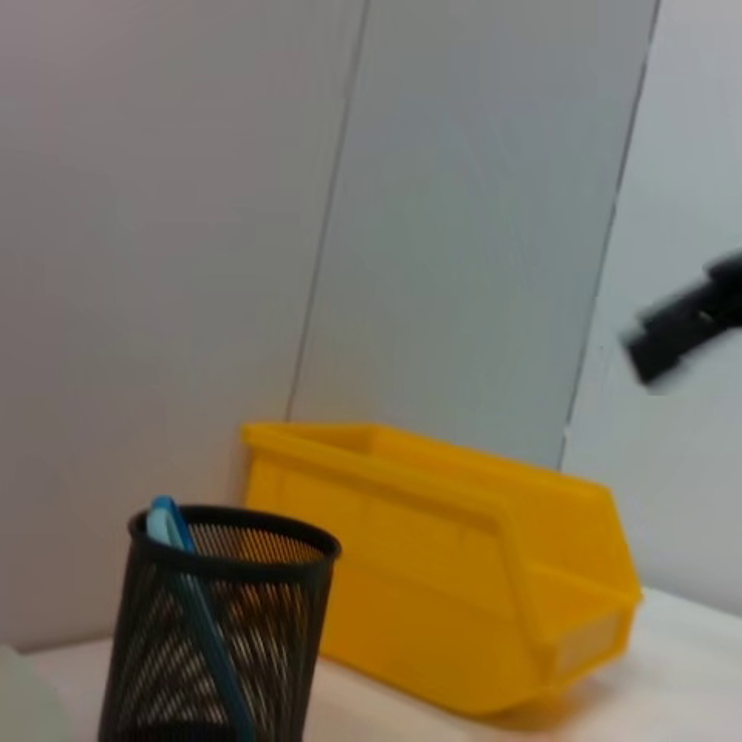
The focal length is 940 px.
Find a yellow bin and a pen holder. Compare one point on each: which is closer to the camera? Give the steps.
Yellow bin: at (487, 588), depth ~ 46.9 cm
Pen holder: at (218, 622), depth ~ 34.0 cm
Depths: 34.0 < 46.9
Answer: pen holder
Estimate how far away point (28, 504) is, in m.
0.451
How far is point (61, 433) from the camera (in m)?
0.457
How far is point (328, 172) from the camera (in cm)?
57.3
